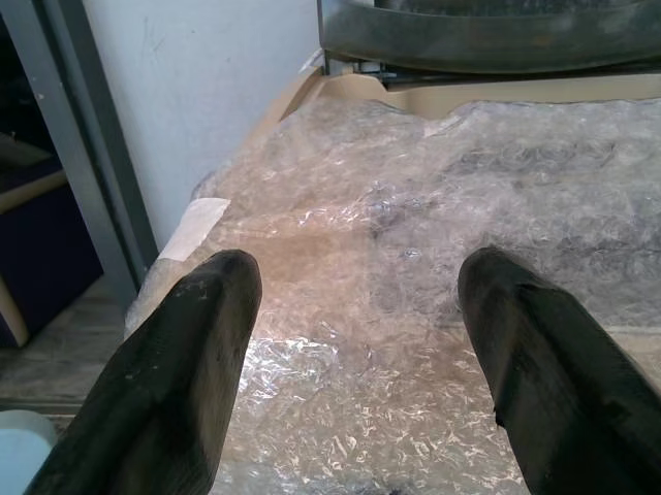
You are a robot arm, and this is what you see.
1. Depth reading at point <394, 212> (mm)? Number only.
149
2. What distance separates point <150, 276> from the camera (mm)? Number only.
167
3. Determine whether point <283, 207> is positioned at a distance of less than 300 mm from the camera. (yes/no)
Yes.
